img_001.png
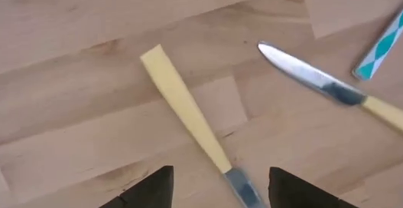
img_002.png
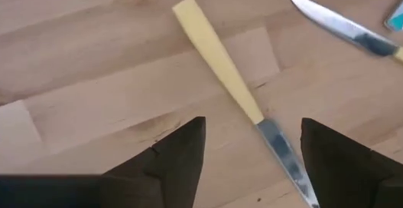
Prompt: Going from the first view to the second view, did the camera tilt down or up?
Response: down

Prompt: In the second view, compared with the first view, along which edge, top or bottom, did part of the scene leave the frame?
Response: top

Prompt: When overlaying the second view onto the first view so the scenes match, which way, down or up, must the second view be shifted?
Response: down

